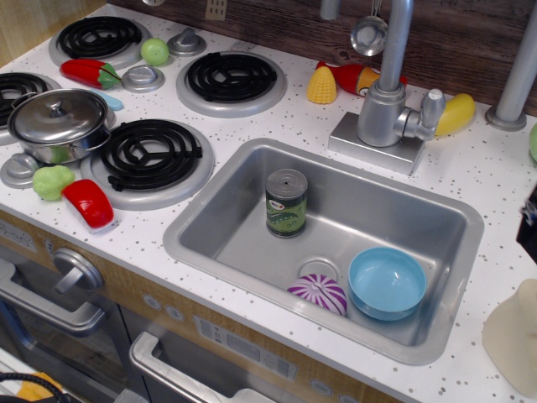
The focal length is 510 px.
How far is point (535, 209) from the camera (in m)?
0.247
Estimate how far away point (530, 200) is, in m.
0.250
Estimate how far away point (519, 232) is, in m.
0.282
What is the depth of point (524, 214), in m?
0.255
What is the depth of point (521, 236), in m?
0.285
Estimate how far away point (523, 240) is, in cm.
28.7
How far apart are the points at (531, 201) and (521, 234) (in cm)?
4.0
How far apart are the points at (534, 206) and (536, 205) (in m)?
0.001
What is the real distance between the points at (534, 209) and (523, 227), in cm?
3.4
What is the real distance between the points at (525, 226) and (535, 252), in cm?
1.6
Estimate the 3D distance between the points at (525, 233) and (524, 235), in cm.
0.1
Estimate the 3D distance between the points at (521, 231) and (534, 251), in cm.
1.3
